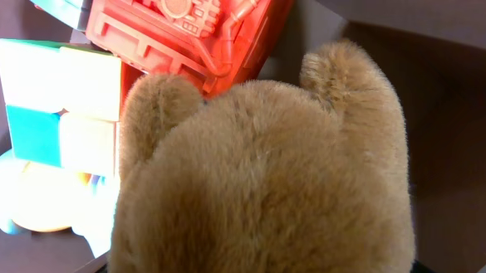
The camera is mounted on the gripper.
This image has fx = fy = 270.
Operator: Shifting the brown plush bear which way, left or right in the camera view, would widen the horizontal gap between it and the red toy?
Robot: Right.
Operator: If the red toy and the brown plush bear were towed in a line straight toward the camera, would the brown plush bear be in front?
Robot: Yes.
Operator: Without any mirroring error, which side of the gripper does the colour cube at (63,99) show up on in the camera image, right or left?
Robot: Left.
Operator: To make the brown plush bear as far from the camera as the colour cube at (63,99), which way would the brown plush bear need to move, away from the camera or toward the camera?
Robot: Away from the camera.
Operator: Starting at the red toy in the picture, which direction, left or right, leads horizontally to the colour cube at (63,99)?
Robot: Left.
